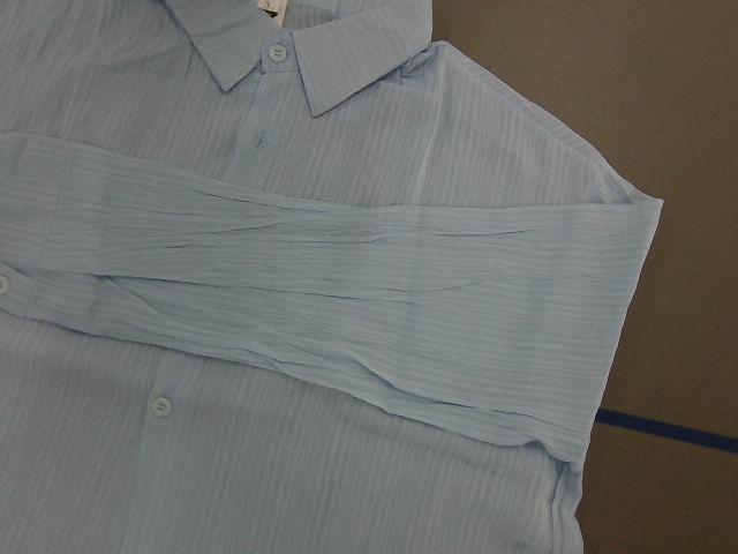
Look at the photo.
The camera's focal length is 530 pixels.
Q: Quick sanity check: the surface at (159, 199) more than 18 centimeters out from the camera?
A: yes
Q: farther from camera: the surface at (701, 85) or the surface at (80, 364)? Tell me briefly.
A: Farther: the surface at (701, 85)
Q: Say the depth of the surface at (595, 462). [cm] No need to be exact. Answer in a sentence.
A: The surface at (595, 462) sits about 36 centimeters away.
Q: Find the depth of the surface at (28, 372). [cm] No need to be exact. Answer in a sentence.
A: I'd estimate 34 centimeters.
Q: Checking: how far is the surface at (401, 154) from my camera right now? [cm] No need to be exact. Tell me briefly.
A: Depth: 38 centimeters.
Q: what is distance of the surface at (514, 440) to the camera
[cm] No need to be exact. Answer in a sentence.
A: It's roughly 35 centimeters from the lens.
